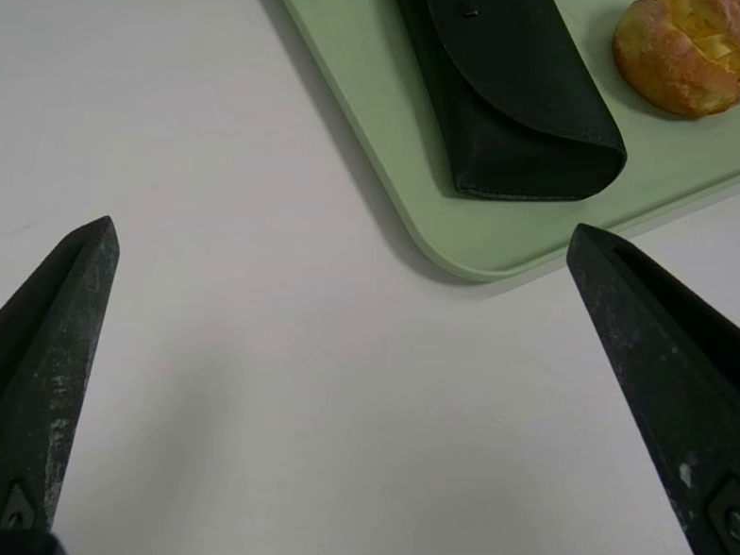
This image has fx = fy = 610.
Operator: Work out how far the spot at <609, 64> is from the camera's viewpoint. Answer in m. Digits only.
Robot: 0.339
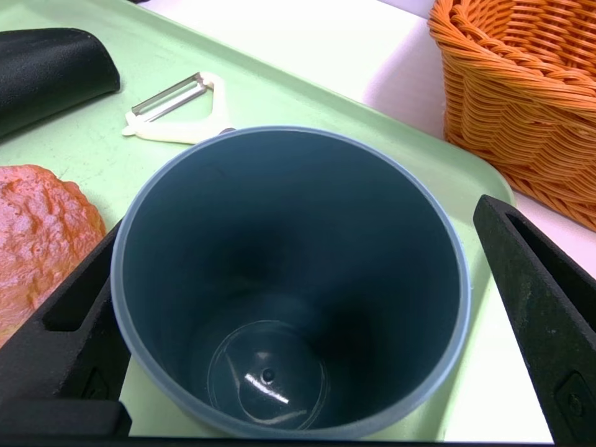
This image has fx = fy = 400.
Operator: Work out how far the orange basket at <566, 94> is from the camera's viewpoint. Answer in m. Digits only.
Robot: 0.164
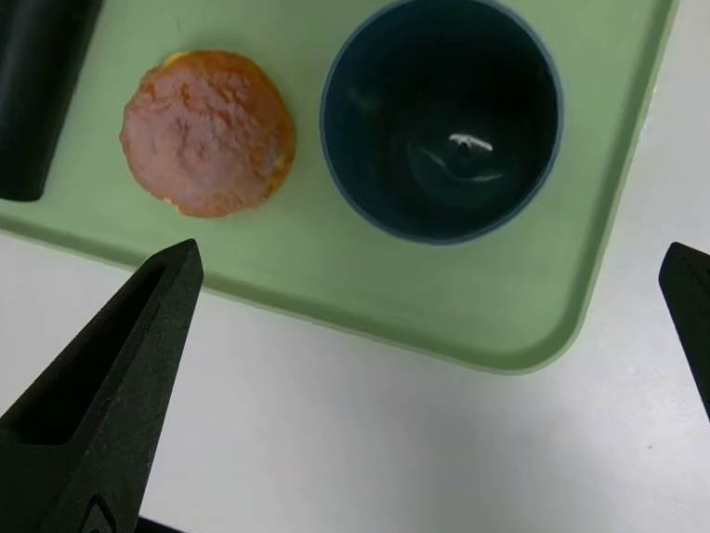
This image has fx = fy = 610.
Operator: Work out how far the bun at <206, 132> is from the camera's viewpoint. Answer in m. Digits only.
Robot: 0.242
